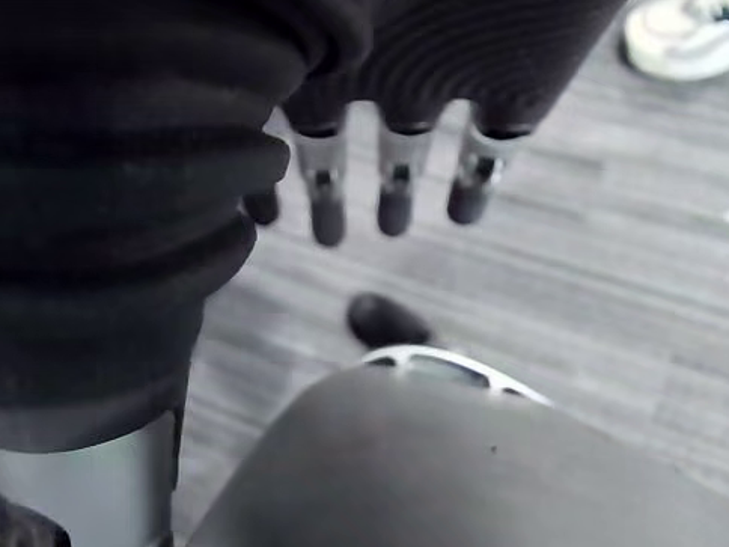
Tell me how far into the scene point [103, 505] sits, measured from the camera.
76 millimetres
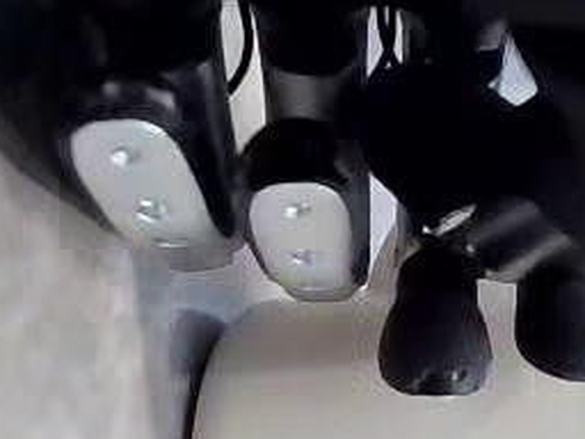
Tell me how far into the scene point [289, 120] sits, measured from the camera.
99 millimetres
